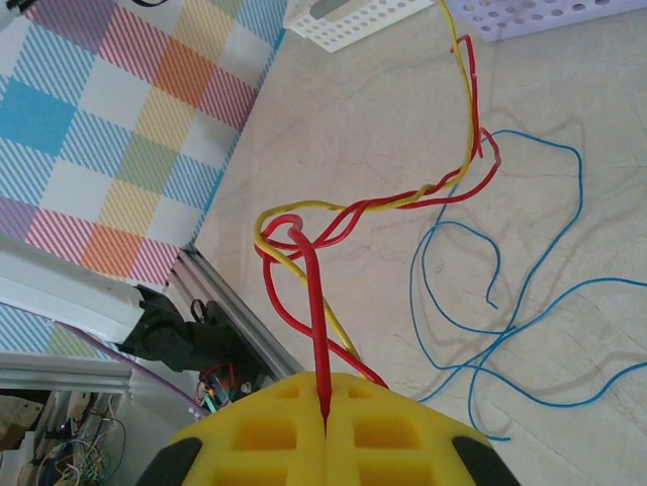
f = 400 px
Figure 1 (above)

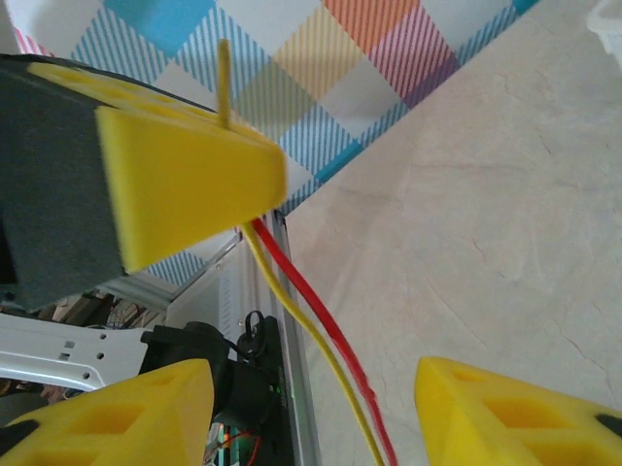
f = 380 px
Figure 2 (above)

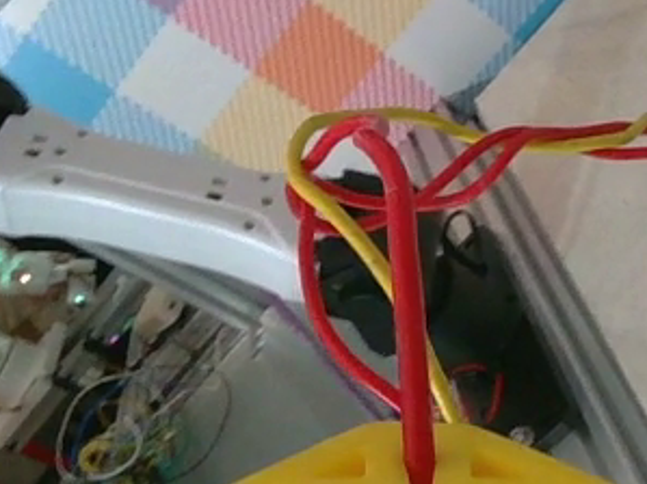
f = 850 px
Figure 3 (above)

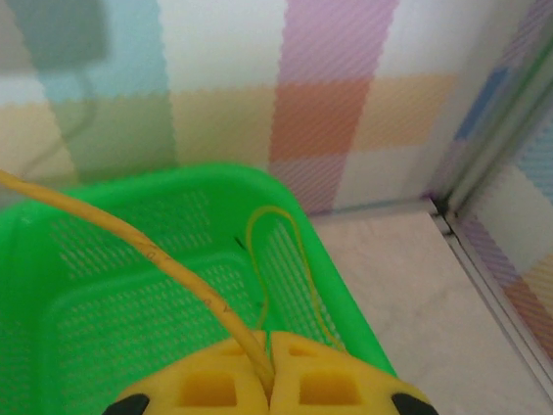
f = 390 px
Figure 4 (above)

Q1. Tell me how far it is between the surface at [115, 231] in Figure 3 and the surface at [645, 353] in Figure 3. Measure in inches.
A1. Roughly 11.8 inches.

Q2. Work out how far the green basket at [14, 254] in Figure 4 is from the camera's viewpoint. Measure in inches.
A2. Around 11.3 inches.

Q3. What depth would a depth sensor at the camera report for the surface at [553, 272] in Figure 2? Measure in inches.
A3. Around 11.1 inches.

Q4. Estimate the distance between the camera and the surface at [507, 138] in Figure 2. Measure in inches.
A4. 14.5 inches or so.

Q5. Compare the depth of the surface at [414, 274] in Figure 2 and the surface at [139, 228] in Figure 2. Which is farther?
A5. That's the surface at [414, 274] in Figure 2.

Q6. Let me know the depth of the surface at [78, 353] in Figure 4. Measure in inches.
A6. Somewhere near 12.3 inches.

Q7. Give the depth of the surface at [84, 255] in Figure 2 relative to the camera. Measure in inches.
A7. Estimated at 3.3 inches.

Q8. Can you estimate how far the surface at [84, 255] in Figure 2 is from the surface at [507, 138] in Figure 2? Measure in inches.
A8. Looks like 15.3 inches.

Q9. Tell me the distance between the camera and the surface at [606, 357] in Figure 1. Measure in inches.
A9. Estimated at 9.3 inches.

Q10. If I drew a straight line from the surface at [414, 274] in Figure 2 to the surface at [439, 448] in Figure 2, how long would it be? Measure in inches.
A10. Best guess: 12.0 inches.

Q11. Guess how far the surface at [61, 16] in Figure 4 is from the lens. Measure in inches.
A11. Maybe 9.3 inches.

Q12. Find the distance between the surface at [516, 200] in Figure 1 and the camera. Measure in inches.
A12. Roughly 12.1 inches.

